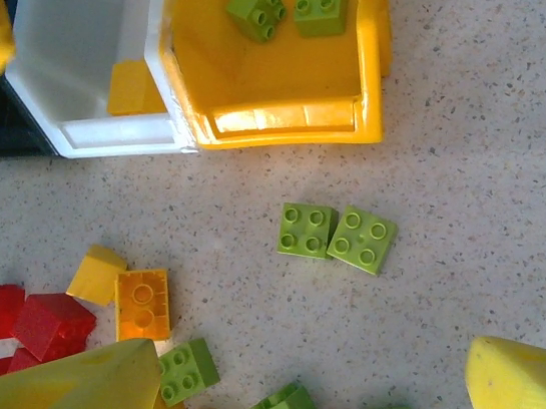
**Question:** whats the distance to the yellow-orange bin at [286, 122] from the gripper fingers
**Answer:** approx. 167 millimeters

